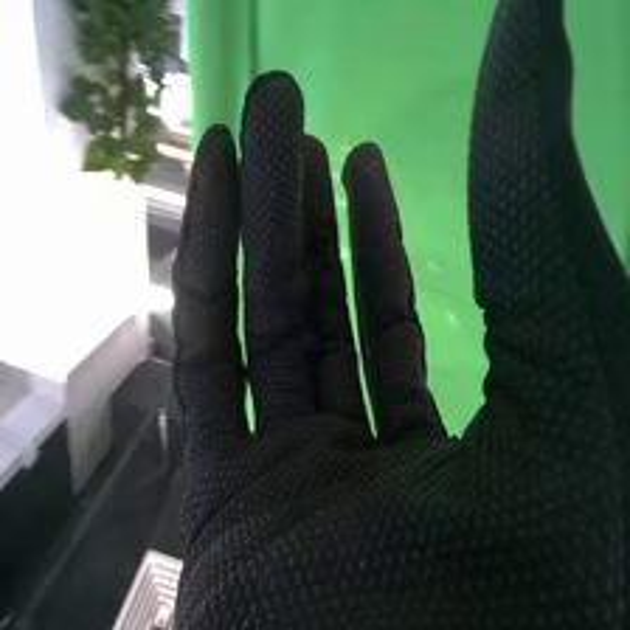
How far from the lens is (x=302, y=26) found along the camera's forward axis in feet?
3.680

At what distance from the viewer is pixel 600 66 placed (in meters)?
0.924

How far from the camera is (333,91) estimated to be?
3.759ft

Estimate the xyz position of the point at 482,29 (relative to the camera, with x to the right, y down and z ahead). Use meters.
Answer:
(0.521, -0.506, 0.999)

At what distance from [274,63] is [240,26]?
137 mm

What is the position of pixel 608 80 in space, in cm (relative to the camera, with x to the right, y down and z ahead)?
(85.2, -38.4, 92.6)

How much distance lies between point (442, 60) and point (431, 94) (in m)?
0.066

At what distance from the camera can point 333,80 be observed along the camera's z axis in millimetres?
1140

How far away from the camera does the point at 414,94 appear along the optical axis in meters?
1.083

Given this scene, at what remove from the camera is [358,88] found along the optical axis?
1129 mm

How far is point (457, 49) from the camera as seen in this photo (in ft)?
3.368

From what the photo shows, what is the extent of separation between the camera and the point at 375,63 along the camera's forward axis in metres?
1.106

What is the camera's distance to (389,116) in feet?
3.648

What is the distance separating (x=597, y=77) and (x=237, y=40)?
114.1 centimetres

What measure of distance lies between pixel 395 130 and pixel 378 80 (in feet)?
0.381

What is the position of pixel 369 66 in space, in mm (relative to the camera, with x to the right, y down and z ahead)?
(181, -487, 1111)
